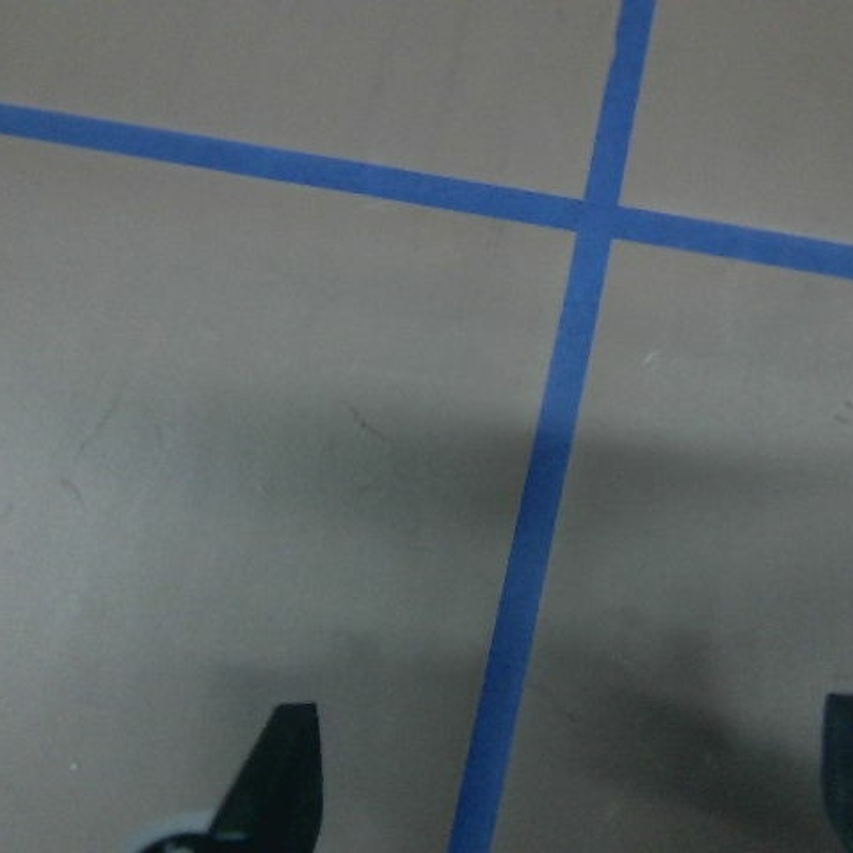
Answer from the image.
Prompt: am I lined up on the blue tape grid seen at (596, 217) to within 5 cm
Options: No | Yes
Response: No

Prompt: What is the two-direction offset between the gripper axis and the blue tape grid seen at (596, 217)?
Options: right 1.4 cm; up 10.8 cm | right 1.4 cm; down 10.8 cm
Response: right 1.4 cm; up 10.8 cm

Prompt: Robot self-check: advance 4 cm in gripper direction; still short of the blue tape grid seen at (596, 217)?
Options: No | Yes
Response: Yes

